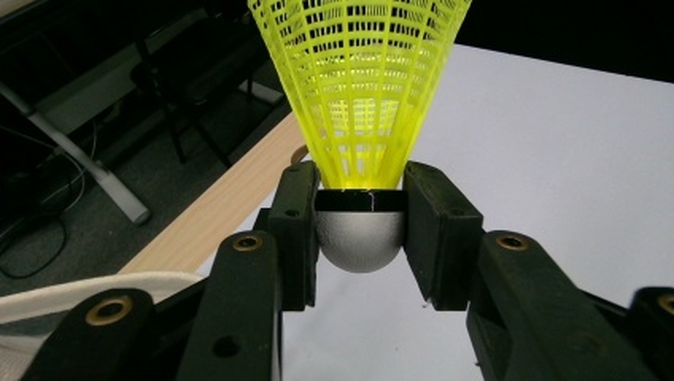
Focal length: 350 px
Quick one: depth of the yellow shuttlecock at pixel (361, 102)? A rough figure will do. 3 inches
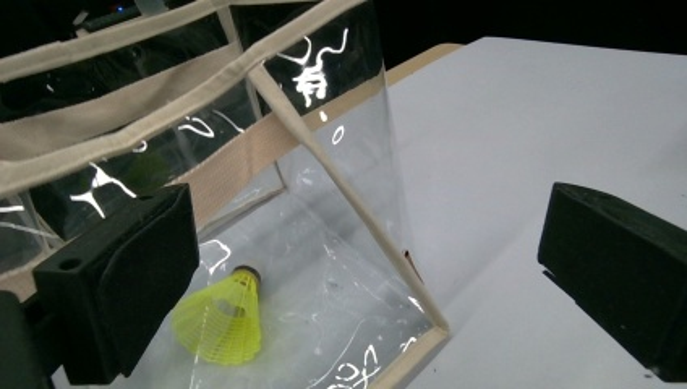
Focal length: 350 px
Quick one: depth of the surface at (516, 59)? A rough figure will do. 22 inches
